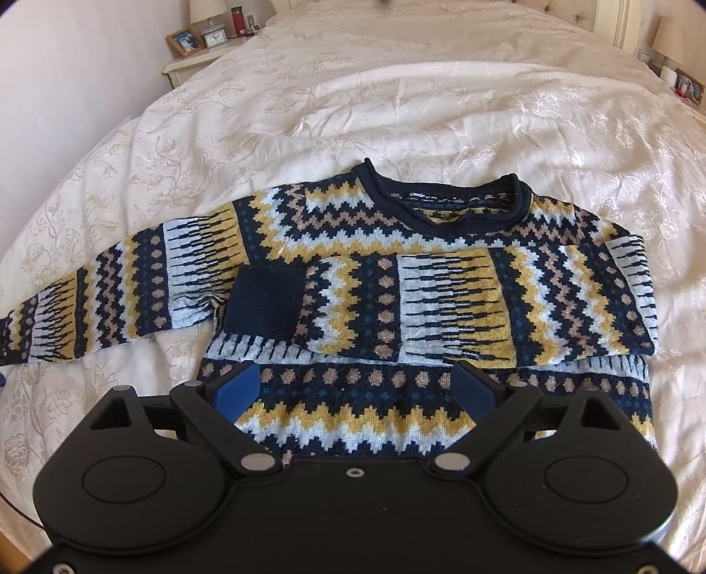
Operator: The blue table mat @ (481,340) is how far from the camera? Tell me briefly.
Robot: I can't find the blue table mat in this picture.
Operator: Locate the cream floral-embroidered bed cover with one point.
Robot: (397,88)
